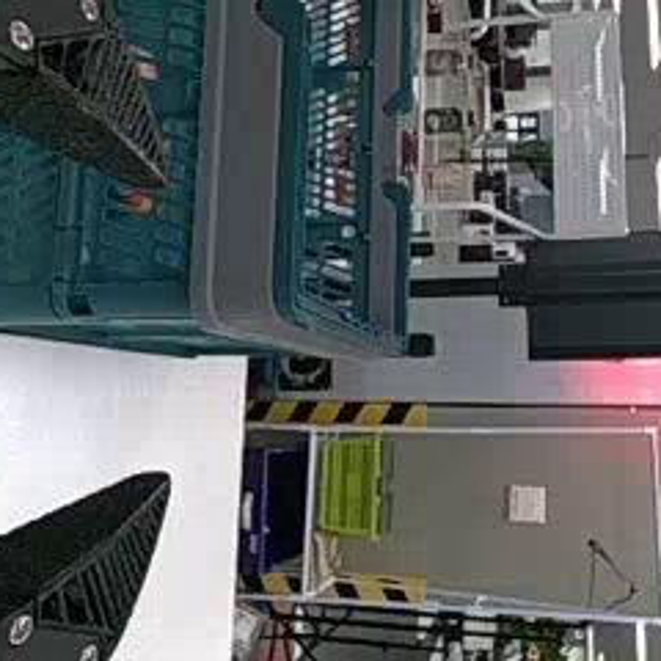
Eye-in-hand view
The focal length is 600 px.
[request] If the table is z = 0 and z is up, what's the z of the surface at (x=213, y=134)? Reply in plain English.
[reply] Its height is 19.7 cm.
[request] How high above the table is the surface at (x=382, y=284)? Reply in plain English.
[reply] Its height is 21.4 cm.
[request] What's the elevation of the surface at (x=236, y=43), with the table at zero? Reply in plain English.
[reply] It's 20.6 cm up.
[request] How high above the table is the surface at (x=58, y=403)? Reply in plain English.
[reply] Its height is 0.0 cm.
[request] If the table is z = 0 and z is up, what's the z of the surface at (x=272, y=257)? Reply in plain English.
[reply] Its height is 23.3 cm.
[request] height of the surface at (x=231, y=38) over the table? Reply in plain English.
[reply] Its height is 20.3 cm.
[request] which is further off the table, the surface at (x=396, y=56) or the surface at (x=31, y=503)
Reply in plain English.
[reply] It's the surface at (x=396, y=56).
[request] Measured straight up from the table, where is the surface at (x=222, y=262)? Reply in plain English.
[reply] It's 20.6 cm up.
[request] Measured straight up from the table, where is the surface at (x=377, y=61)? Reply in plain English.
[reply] Its height is 19.7 cm.
